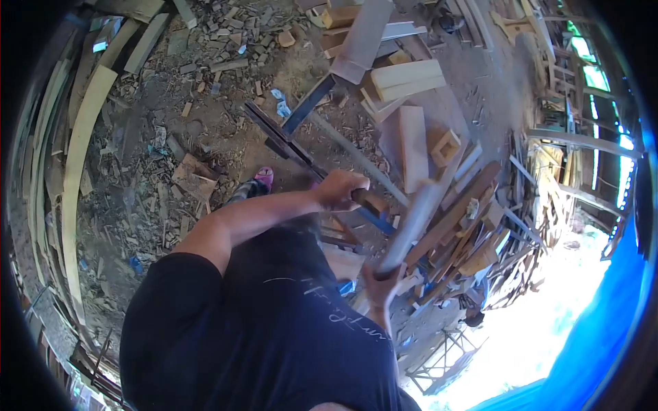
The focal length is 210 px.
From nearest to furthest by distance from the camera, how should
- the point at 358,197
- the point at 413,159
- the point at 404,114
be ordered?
the point at 358,197, the point at 404,114, the point at 413,159

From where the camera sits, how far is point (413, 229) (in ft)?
1.191

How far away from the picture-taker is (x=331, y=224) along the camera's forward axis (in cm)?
130.7

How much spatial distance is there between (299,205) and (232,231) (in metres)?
0.117

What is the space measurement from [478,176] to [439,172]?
0.236 metres

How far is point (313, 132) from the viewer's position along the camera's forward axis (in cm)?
117.0

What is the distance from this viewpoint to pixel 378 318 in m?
0.404

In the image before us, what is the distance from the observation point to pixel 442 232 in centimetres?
72.8

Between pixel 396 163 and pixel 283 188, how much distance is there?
77.6cm

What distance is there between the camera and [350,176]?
15.41 inches

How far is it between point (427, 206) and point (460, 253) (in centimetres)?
61.5

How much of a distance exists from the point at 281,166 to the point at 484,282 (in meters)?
2.070

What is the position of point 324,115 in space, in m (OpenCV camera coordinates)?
(-0.029, -0.532, 1.156)

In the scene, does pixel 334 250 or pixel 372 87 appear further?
pixel 334 250

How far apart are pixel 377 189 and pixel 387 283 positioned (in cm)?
103.2

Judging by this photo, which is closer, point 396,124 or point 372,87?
point 372,87

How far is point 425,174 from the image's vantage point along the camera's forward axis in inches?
25.92

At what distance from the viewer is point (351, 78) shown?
0.469m

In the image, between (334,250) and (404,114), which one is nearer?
(404,114)

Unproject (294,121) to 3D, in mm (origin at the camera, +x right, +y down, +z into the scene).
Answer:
(-92, -222, 516)

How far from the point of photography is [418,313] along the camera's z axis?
6.253 feet

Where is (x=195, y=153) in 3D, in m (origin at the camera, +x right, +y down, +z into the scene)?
(-0.773, -0.309, 1.020)

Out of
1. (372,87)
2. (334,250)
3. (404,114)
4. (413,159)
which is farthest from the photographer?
(334,250)
